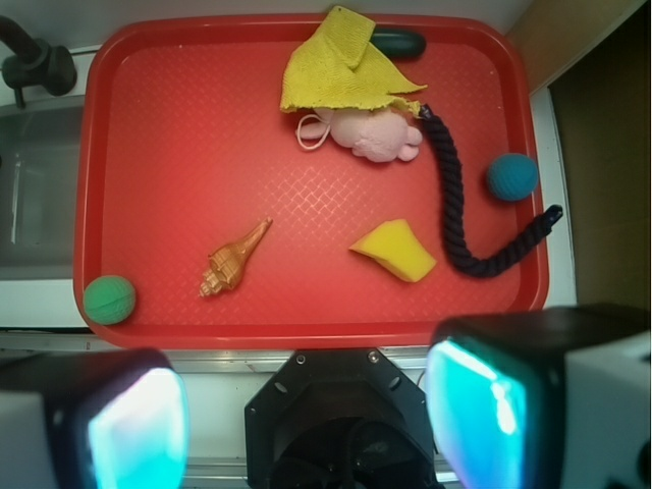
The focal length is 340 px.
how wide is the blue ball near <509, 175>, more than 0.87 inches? yes
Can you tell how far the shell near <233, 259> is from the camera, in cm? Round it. 28 centimeters
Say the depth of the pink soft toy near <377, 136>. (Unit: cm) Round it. 28 centimeters
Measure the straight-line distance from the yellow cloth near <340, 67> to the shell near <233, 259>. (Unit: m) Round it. 0.19 meters
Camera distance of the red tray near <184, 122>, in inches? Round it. 12 inches
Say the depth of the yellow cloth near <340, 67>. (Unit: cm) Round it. 28 centimeters
